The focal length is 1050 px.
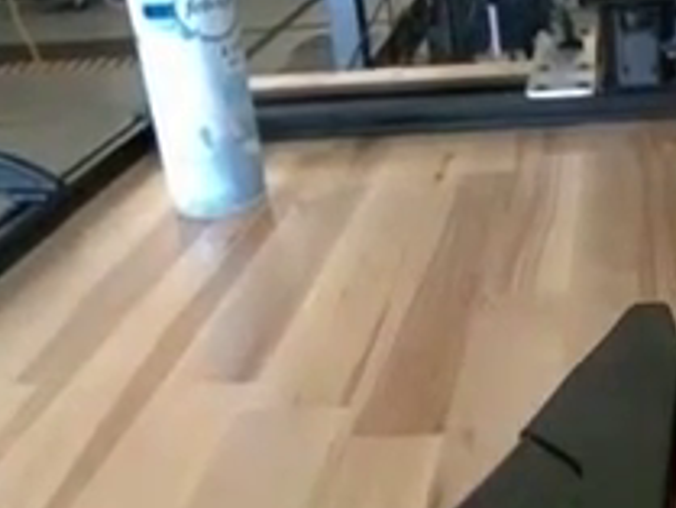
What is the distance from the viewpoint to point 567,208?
598 mm

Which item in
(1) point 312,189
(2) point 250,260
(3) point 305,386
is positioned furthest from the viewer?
(1) point 312,189

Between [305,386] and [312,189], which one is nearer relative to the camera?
[305,386]

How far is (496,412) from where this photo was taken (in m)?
0.425

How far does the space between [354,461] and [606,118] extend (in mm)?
408

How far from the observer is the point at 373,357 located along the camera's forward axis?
48.4 cm

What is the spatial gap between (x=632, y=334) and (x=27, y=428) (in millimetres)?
419

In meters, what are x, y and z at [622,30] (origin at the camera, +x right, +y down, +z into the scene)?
(0.197, -0.156, 0.704)

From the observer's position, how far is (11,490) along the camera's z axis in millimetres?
442

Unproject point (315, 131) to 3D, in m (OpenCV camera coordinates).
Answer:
(-0.014, -0.092, 0.803)

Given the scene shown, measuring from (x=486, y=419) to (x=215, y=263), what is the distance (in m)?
0.235

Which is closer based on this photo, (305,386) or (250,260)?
(305,386)

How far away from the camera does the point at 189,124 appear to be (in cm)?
65.1

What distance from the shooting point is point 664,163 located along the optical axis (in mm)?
637

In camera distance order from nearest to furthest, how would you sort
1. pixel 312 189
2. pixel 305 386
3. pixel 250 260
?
pixel 305 386, pixel 250 260, pixel 312 189

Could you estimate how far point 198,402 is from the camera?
1.554 feet

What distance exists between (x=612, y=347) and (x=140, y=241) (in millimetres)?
585

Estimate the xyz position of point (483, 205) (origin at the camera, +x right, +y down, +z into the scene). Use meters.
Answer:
(0.087, -0.029, 0.624)

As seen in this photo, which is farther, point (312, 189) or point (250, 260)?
point (312, 189)

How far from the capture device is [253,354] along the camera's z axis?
0.504 metres

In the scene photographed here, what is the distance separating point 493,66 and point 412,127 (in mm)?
103

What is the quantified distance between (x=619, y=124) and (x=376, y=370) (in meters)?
0.340

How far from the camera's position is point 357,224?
628mm
